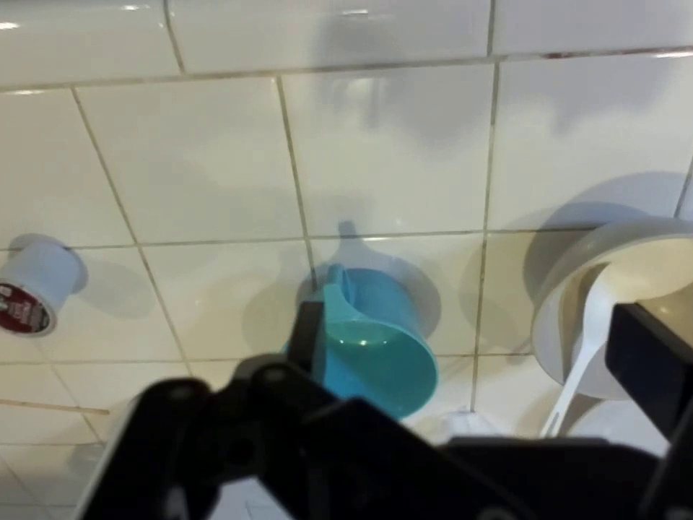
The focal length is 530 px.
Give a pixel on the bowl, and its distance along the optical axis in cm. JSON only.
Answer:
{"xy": [598, 249], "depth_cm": 26.4}

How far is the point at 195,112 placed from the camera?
0.291 metres

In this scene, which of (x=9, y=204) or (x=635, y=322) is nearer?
(x=635, y=322)

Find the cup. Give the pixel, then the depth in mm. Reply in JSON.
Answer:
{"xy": [380, 364], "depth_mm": 367}

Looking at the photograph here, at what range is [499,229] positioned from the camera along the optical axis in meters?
0.320

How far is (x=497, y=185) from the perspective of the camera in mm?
302

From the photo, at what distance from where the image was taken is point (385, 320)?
0.293 m

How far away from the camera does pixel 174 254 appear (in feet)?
1.152

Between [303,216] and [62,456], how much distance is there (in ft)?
1.205

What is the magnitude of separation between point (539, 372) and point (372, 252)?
16.8cm

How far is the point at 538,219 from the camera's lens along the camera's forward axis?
31.4cm

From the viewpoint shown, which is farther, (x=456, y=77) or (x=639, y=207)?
(x=639, y=207)

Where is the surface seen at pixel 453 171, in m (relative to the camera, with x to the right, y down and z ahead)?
(0.061, -0.050, 0.299)

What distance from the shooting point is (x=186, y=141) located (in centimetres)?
30.1

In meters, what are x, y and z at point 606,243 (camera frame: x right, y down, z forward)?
(0.131, -0.008, 0.262)

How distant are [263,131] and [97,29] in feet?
0.301

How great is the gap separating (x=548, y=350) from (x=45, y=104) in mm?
312

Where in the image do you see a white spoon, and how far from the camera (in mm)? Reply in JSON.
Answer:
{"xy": [596, 311], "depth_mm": 312}

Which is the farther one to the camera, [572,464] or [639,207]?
[639,207]

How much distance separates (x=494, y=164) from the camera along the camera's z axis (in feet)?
0.965
